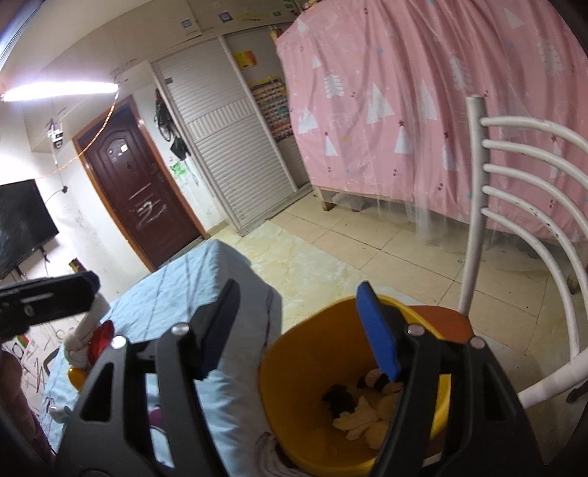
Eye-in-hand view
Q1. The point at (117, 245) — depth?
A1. roughly 204.8 centimeters

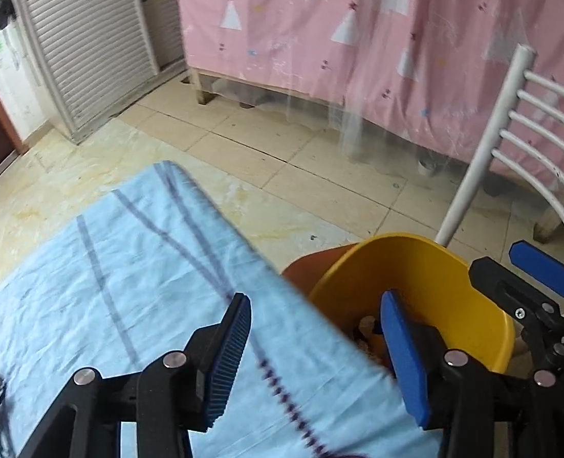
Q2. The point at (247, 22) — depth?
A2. roughly 117.3 centimeters

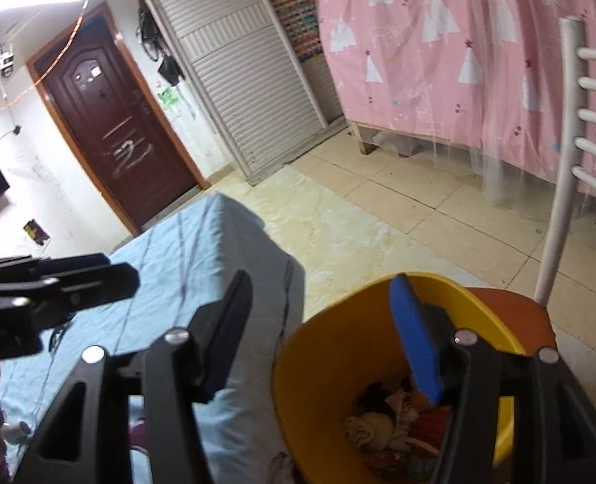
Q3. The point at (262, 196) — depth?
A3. roughly 203.6 centimeters

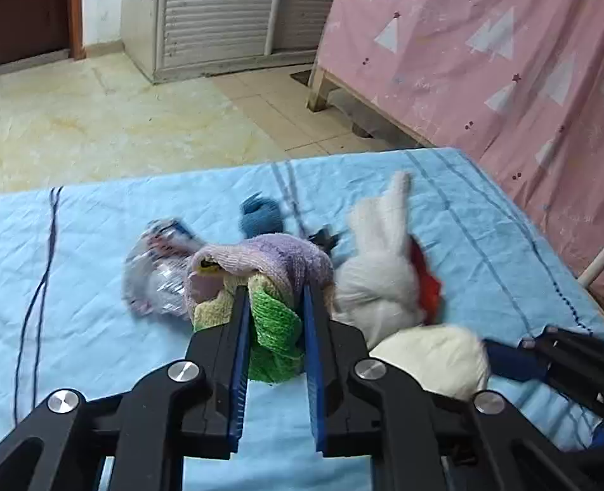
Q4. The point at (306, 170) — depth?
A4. roughly 37.1 centimeters

